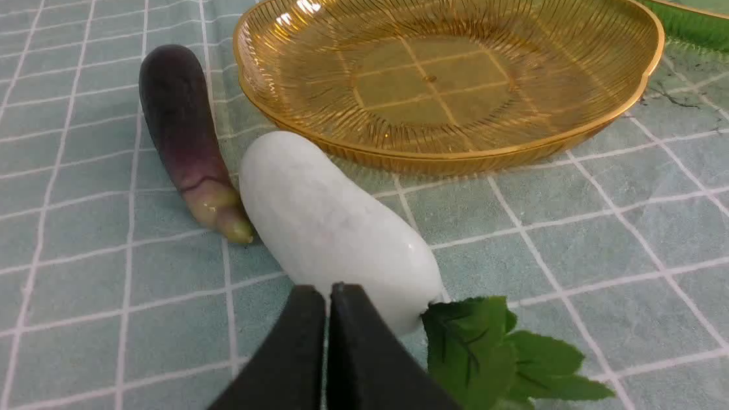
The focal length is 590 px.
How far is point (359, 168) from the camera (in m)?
0.33
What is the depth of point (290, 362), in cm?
8.6
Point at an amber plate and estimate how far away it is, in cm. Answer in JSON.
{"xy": [480, 158], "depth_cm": 27.6}
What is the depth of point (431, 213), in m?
0.30
